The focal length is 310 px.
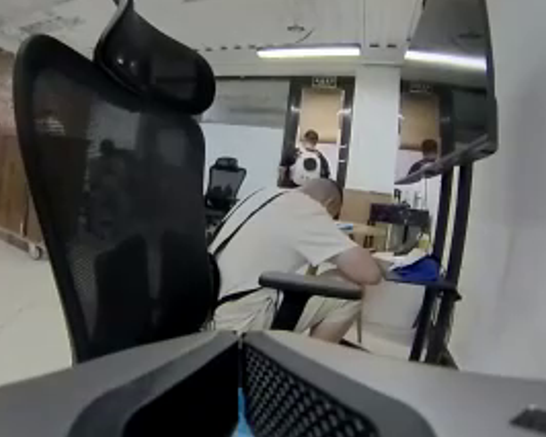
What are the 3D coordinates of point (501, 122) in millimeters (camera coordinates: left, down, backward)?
(-1084, -418, -1265)

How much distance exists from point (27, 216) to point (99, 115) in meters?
2.362

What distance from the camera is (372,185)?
4.011 meters

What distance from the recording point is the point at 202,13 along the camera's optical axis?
10.267 feet

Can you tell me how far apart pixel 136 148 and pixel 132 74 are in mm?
121

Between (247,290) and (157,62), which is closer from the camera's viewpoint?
(157,62)

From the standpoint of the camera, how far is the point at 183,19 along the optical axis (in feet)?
10.735

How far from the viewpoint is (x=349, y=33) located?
132.30 inches

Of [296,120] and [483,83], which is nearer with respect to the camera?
[483,83]

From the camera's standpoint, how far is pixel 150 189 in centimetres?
49.5

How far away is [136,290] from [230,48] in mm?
4487

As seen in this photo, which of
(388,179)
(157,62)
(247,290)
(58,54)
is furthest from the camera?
(388,179)

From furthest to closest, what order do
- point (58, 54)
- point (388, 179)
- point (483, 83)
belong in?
point (388, 179) > point (483, 83) > point (58, 54)

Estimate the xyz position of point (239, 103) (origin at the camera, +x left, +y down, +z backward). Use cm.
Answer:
(49.1, -175.0, -447.0)

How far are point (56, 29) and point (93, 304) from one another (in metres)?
4.475

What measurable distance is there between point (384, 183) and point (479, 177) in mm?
2485

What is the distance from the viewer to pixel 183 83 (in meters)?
0.567

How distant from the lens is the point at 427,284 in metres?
1.005

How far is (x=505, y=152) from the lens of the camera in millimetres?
1219

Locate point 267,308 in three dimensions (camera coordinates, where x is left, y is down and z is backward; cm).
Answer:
(1.4, 32.2, -109.5)

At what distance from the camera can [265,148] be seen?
4.414 metres

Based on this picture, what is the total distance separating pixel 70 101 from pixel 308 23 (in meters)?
3.671

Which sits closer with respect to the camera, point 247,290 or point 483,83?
point 483,83
